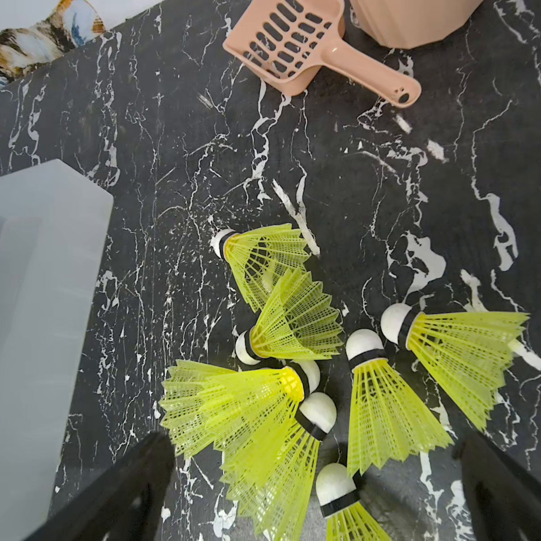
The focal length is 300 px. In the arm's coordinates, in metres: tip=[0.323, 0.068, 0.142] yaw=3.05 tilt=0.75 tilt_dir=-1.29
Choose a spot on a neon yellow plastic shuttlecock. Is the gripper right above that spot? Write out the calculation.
Neon yellow plastic shuttlecock: at (278, 243)
Spot straight below the gripper: (367, 399)
Offset right in the picture: about -0.075 m
Offset up in the picture: about 0.108 m
Picture right, in the arm's axes = (cos(yaw), sin(yaw)) = (cos(3.05), sin(3.05)) = (-0.996, 0.091)
Picture up, in the arm's axes = (-sin(yaw), cos(yaw)) = (-0.091, -0.996)
Move = offset right * picture right + offset up * picture up = -0.075 * (-0.996, 0.091) + 0.108 * (-0.091, -0.996) = (0.065, -0.114) m
New position = tip + move = (0.323, 0.068) + (0.065, -0.114) = (0.388, -0.046) m
Length of the move = sqrt(0.065^2 + (-0.114)^2) = 0.131 m
Lined up (within 0.02 m)? 0.131 >= 0.02, so no
